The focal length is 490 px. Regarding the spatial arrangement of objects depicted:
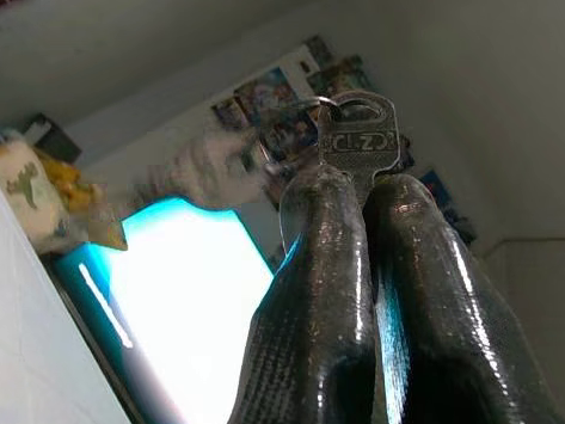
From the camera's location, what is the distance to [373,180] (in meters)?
0.106

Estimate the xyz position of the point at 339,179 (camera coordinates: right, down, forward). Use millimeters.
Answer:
(11, -6, 93)

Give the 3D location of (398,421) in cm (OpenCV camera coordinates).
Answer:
(1.6, 2.8, 6.7)

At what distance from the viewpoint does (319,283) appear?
0.214ft

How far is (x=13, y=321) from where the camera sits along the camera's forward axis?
46.7 cm

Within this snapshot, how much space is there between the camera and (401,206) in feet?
0.269

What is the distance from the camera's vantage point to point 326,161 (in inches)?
4.32

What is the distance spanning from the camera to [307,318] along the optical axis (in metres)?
0.061

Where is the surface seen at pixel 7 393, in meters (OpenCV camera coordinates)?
(-0.206, 0.135, 0.391)

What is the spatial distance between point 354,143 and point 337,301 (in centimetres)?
5.8

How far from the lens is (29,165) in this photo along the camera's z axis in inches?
44.00

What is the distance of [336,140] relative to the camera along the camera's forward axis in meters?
0.113

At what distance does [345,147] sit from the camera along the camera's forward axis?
0.113 m

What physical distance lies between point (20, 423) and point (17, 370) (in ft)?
0.170
